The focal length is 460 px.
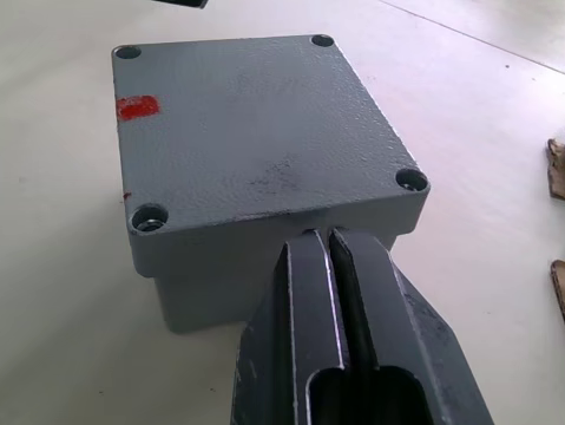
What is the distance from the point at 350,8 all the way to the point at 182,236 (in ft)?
0.825

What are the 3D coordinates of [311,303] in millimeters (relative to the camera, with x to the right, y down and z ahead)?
(5, 14, 71)

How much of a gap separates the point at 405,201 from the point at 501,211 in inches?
3.76

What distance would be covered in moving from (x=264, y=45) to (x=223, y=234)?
81 millimetres

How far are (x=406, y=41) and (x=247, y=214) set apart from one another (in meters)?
0.217

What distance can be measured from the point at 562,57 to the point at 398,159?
0.232 meters

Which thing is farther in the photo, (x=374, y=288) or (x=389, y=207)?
(x=389, y=207)

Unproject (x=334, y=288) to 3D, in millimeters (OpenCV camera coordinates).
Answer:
(9, 13, 77)

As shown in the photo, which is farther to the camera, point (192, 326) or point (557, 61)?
point (557, 61)

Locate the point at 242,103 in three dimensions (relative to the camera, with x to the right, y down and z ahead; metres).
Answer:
(-0.011, -0.031, 0.133)

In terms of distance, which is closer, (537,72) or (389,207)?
(389,207)

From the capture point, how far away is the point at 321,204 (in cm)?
10.6

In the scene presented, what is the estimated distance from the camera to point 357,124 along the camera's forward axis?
0.130 m

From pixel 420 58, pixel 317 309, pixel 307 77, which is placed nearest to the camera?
pixel 317 309

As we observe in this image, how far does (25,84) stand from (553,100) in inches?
10.50

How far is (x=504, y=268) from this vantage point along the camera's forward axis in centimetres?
16.7

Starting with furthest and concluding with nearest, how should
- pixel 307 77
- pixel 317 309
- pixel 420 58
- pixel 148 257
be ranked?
1. pixel 420 58
2. pixel 307 77
3. pixel 148 257
4. pixel 317 309

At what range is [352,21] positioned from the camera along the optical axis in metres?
0.286

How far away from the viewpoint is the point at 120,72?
5.47 inches

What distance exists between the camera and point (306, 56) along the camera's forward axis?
15.4cm

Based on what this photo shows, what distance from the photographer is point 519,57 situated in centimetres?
27.7

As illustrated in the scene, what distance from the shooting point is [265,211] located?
103 millimetres

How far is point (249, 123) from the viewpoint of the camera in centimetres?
12.6
